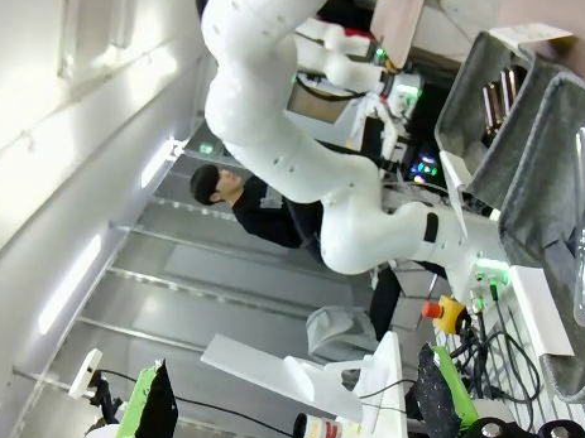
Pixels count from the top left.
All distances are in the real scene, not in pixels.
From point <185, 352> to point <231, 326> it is 0.45m.
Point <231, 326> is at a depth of 3.29m.
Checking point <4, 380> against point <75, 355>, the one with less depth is point <4, 380>.
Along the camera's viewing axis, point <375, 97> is 1.77m out.
